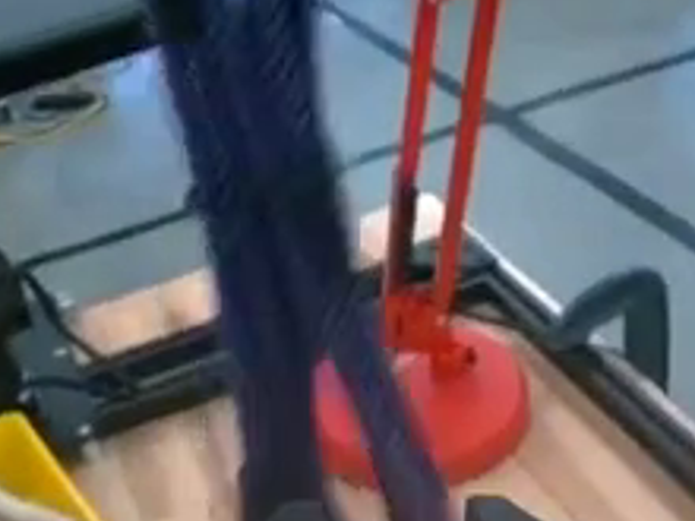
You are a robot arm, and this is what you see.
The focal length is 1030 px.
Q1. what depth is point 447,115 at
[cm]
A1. 319.2 centimetres

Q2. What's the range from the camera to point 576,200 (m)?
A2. 2.630 metres

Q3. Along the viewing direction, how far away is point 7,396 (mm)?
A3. 676 millimetres

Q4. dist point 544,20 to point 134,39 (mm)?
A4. 2827 millimetres

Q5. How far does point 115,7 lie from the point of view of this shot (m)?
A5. 1.132 metres

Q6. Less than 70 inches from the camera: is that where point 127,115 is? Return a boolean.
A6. false

